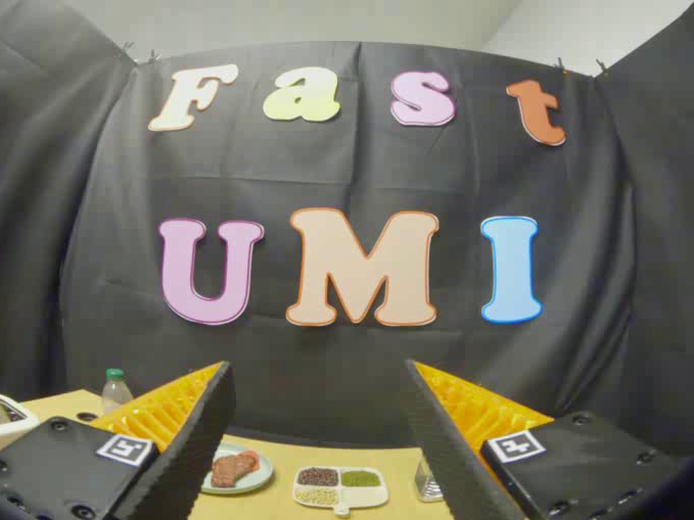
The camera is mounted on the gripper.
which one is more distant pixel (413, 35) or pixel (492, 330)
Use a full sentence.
Of pixel (413, 35) and pixel (492, 330), the camera is farther from pixel (413, 35).
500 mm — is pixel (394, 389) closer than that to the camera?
No.
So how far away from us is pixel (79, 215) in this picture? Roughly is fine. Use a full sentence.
Pixel (79, 215) sits 827 mm from the camera.
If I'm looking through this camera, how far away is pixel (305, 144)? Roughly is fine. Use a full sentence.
Pixel (305, 144) has a depth from the camera of 829 mm.
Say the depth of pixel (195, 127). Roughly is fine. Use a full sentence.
Pixel (195, 127) has a depth from the camera of 869 mm.
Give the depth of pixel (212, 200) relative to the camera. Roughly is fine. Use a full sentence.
From the lens, pixel (212, 200) is about 814 mm away.
